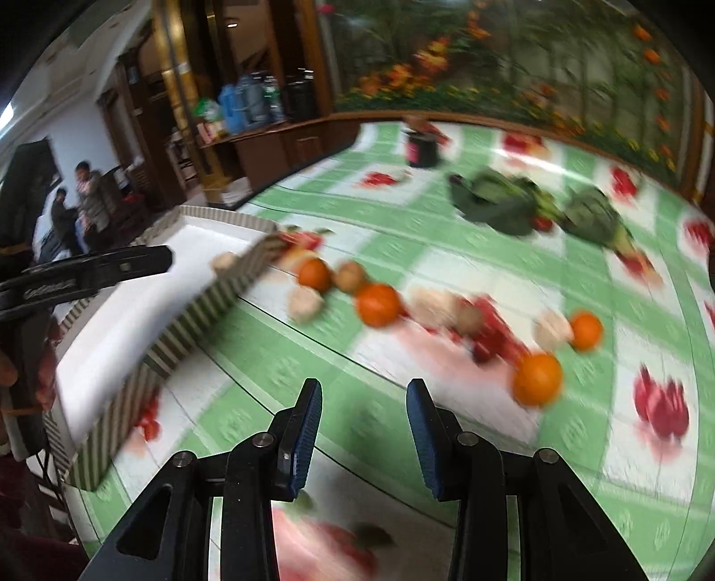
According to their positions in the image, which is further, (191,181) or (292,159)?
(191,181)

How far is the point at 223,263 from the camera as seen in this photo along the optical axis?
248mm

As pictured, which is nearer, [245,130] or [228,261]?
[228,261]

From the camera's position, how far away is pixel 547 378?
0.410 ft

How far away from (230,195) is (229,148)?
391 mm

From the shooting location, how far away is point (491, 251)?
0.239 m

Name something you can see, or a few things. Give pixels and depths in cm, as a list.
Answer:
- dark jar (421, 145): 36.7 cm

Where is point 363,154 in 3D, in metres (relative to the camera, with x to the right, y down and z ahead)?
(0.008, -0.328, 0.485)

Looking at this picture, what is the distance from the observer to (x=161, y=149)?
7.622 feet

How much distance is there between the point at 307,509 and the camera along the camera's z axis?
0.401ft

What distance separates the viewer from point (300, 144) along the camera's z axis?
1220 mm

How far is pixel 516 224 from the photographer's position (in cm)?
25.9

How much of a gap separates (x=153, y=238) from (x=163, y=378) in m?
0.249

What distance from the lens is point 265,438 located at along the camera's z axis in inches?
3.00

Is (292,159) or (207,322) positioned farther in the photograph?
(292,159)

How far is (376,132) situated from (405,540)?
0.651 metres

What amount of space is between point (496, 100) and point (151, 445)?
1.393 metres

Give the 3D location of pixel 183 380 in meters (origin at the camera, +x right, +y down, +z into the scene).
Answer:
(-0.144, 0.051, 0.188)
